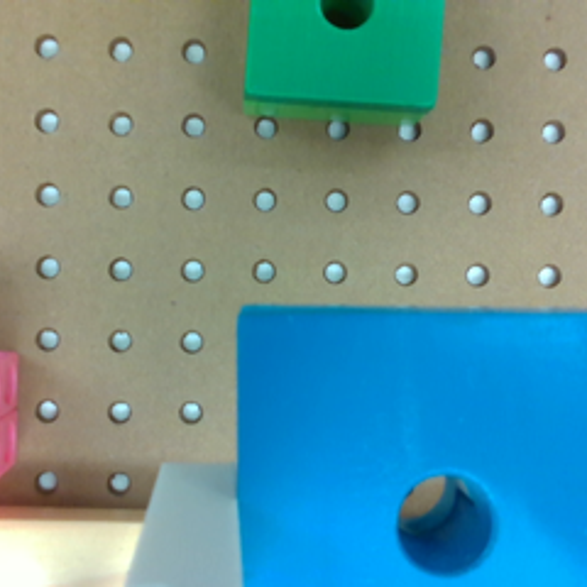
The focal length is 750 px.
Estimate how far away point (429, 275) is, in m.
0.267
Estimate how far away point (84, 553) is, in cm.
25.0
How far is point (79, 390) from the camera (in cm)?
26.5
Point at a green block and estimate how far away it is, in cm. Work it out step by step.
Location: (326, 59)
Edges: (248, 62), (439, 62)
Size in pixels = 439 − 248 = 191 px
True size ≈ 5.9 cm
Distance from the camera = focal length × true size / size in pixels = 750 × 5.9 / 191 = 23.2 cm
